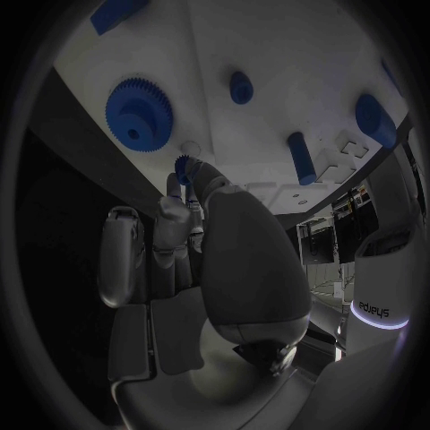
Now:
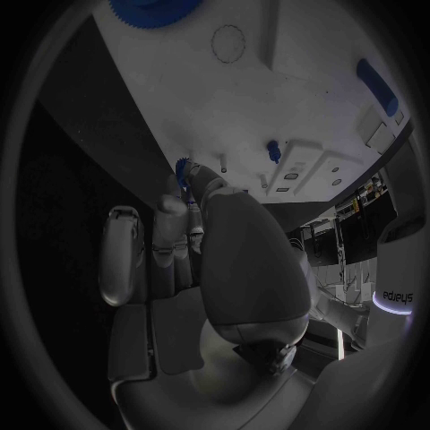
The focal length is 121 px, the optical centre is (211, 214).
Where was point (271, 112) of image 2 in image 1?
[227, 173]
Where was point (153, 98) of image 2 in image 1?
[152, 172]
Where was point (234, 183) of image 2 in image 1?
hidden
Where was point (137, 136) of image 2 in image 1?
[144, 186]
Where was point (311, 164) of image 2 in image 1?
[271, 194]
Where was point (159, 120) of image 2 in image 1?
[157, 181]
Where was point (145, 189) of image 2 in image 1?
[150, 210]
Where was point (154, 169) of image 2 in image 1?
[156, 200]
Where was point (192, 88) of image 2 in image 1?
[174, 168]
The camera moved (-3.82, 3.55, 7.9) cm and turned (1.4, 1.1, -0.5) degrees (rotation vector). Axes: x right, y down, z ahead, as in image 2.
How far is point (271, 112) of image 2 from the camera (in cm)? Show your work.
Match in image 1: (227, 173)
Lens distortion: too large to triangulate
Depth ≈ 9.2 cm
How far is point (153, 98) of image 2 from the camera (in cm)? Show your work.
Match in image 1: (152, 172)
Lens distortion: too large to triangulate
Depth ≈ 8.0 cm
